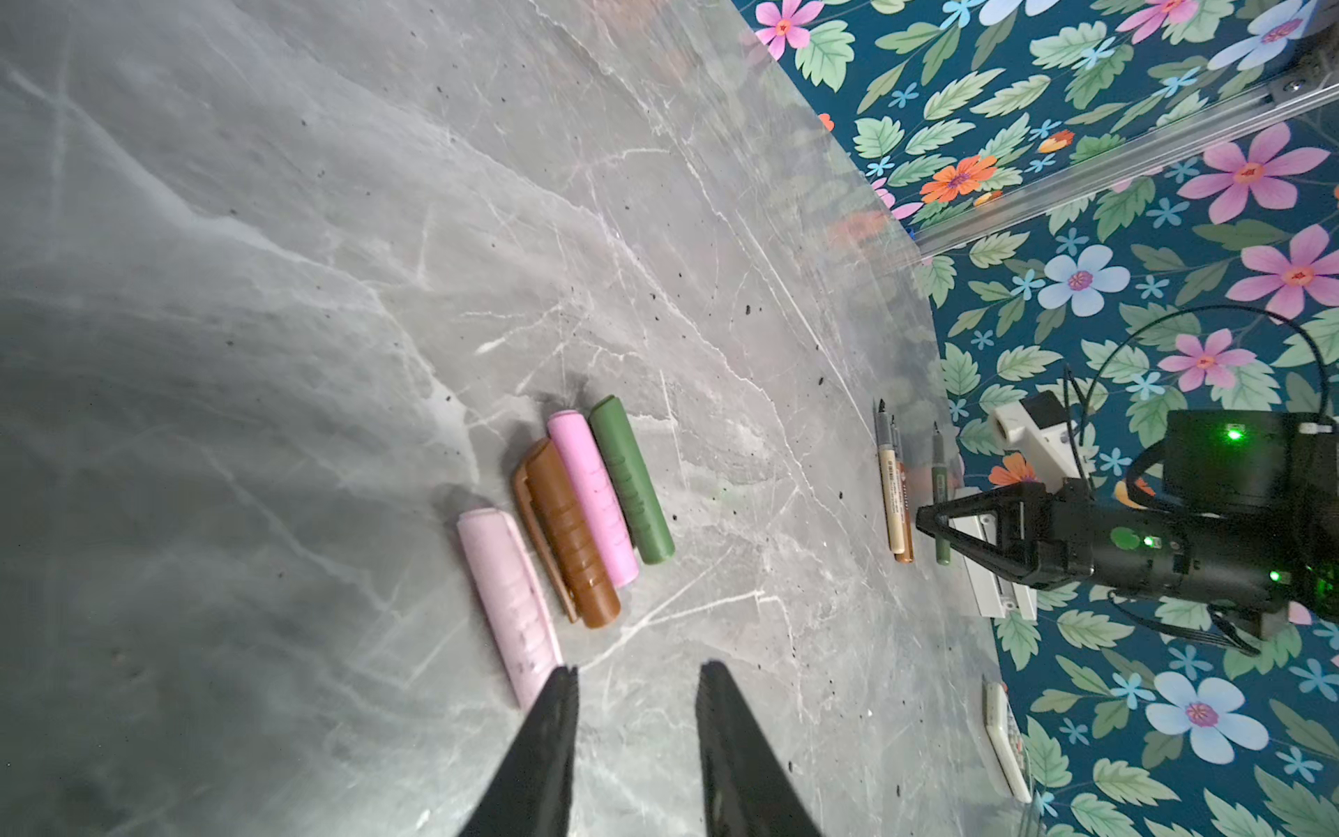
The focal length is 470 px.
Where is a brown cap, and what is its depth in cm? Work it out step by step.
Position in the image: (541, 483)
Endpoints: (527, 452), (598, 627)
Size in pixels = √((598 − 527)² + (627 − 452)²) = 189 px
Physical size ≈ 5.7 cm
Distance from the camera = focal length × physical size ÷ size in pixels = 470 × 5.7 ÷ 189 = 14.2 cm
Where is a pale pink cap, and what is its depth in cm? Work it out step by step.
Position in the image: (569, 431)
Endpoints: (561, 411), (631, 580)
Size in pixels = √((631 − 561)² + (580 − 411)²) = 183 px
Physical size ≈ 5.8 cm
Distance from the camera = focal length × physical size ÷ size in pixels = 470 × 5.8 ÷ 183 = 14.9 cm
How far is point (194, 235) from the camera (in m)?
0.102
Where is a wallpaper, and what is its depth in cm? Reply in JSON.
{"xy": [964, 97], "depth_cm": 50.2}
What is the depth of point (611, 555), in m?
0.156
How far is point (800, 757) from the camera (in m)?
0.067
